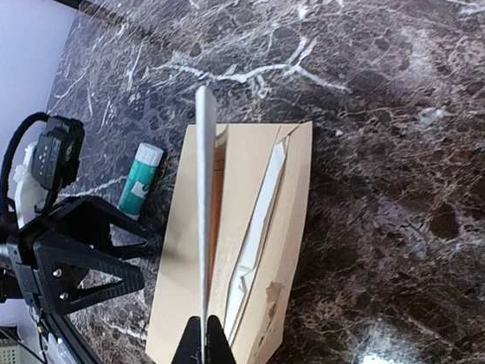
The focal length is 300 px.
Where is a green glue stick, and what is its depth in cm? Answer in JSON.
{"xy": [150, 154], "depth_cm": 26.2}
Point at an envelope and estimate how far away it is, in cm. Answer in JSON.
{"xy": [265, 169], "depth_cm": 19.0}
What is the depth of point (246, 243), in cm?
18.9
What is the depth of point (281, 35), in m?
0.200
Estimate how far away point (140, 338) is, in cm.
26.1
